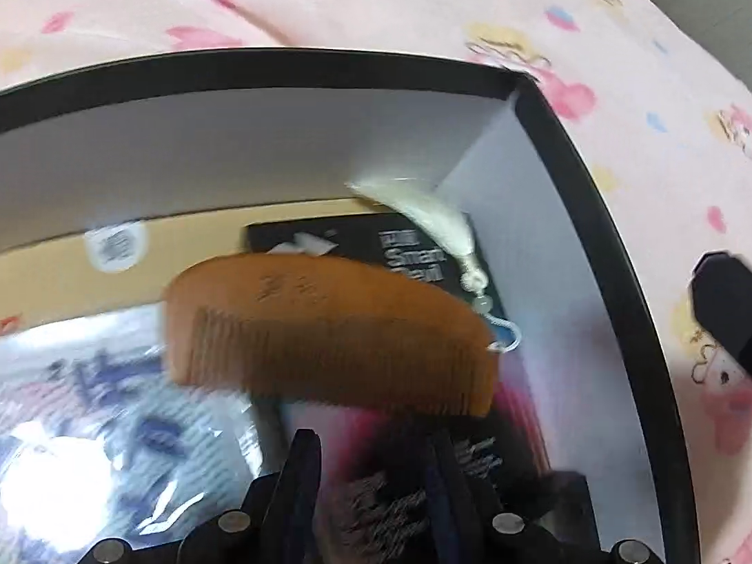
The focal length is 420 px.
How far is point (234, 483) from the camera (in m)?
0.123
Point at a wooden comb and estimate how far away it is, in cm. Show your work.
Location: (331, 337)
Edges: (322, 403), (341, 256)
Apparent size = sqrt((341 - 322)^2 + (403 - 256)^2) = 148 px
Real size: about 4.5 cm
Depth = focal length * real size / apparent size = 420 * 4.5 / 148 = 12.8 cm
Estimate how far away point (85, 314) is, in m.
0.136
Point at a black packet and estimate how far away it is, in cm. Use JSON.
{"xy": [414, 257], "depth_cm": 16.3}
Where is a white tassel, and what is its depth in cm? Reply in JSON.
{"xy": [427, 209], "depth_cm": 17.3}
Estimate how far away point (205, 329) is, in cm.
11.7
